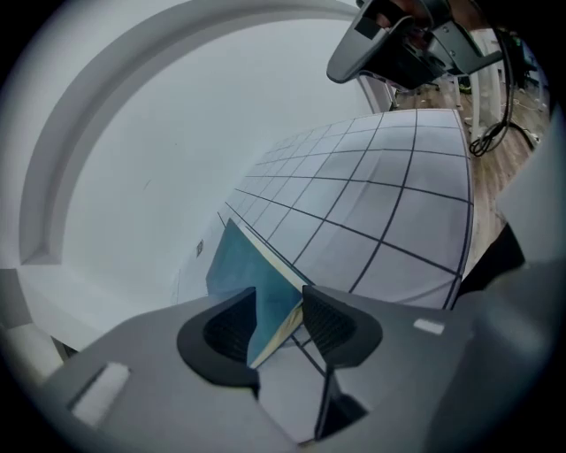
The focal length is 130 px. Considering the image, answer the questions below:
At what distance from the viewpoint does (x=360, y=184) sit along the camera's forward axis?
136 mm

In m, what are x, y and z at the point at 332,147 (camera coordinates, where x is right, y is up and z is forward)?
(0.092, 0.143, 0.216)

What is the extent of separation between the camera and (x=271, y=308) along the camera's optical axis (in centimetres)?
12.9

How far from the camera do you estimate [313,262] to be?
12.5 centimetres

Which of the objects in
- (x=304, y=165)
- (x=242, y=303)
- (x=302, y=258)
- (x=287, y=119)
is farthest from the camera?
(x=287, y=119)

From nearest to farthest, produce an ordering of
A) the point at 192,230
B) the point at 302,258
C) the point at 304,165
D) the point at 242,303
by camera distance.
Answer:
the point at 242,303 → the point at 302,258 → the point at 304,165 → the point at 192,230

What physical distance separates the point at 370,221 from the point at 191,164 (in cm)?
54.0

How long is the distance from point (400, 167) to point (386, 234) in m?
0.082

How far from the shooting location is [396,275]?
73 mm

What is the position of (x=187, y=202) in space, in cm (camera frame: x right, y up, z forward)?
(-34.9, 8.5, 42.8)

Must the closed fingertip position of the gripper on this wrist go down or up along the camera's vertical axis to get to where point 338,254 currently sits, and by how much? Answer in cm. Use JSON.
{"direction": "up", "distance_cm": 2.7}

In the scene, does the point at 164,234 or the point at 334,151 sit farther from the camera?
the point at 164,234

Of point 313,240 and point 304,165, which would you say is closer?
point 313,240

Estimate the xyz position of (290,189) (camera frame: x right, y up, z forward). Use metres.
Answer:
(0.014, 0.063, 0.231)

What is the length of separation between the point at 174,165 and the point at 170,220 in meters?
0.198

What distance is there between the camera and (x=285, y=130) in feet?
1.784

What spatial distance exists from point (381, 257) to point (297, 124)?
710 millimetres

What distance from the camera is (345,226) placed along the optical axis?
123 millimetres

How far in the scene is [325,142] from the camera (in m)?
0.243

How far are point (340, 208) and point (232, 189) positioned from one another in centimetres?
47.5

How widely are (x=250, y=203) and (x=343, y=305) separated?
29.3 centimetres

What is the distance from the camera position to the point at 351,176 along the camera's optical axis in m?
0.151

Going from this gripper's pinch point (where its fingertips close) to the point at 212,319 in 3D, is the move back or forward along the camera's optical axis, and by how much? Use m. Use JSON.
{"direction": "back", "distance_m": 0.059}

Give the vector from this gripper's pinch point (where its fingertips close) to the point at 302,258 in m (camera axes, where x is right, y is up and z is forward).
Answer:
(0.012, 0.018, 0.027)

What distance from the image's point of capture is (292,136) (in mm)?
423

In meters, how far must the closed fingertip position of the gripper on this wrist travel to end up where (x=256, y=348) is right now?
0.093

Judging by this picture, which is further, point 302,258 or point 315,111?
point 315,111
